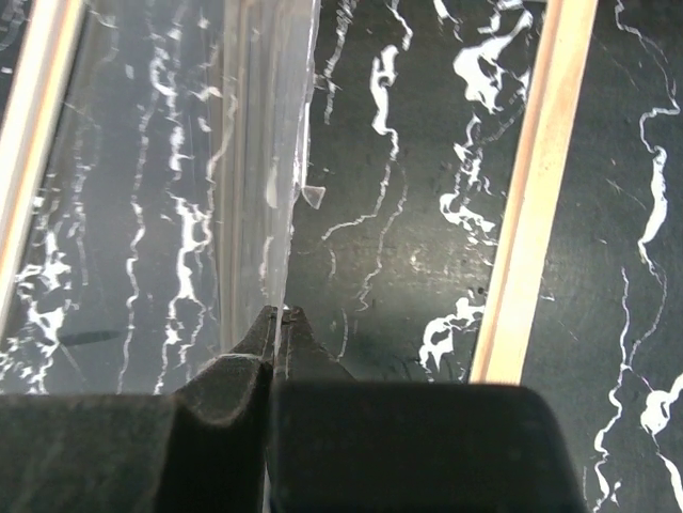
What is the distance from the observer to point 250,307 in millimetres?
268

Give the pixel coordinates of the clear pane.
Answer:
(264, 160)

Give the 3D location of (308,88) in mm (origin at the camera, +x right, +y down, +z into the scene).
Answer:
(-20, -100, 276)

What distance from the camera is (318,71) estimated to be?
0.905ft

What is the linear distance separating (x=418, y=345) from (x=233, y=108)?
0.179 m

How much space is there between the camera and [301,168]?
0.891 ft

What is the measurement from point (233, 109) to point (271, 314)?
0.190 m

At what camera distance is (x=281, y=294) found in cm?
26.6

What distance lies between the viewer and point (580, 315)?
24.1cm

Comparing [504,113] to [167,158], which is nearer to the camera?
[504,113]

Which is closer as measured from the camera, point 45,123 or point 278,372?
point 278,372

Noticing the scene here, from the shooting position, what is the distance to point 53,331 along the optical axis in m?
0.287

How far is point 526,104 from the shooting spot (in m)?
0.254

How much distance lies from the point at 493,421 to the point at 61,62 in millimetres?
368

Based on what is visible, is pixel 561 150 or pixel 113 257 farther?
pixel 113 257

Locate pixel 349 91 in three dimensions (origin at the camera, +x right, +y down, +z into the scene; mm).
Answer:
(4, -96, 272)

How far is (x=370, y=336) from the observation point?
0.839 ft

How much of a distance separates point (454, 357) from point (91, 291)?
22.5cm
